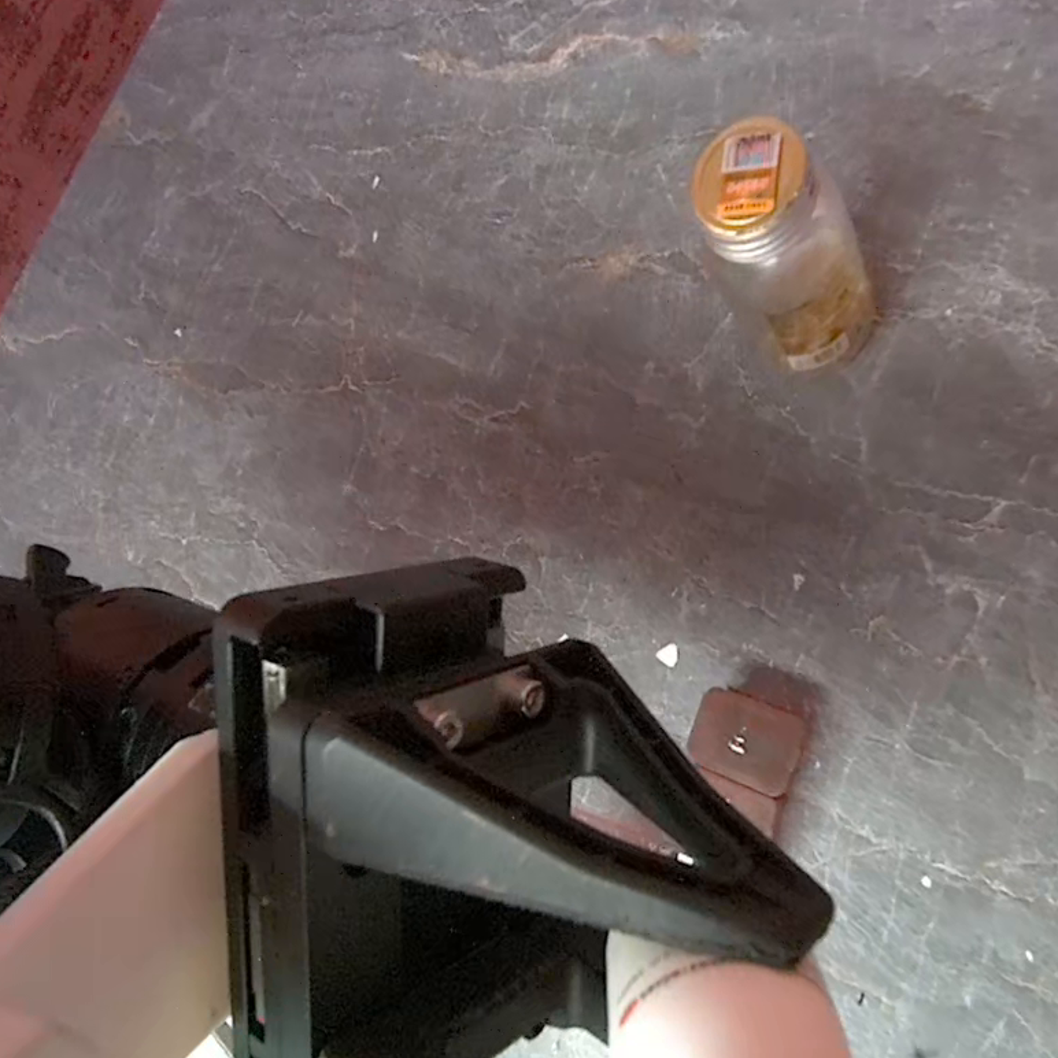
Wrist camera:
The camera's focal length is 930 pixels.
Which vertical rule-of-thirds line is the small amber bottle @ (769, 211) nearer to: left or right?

right

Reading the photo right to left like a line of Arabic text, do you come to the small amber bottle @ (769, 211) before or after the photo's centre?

before

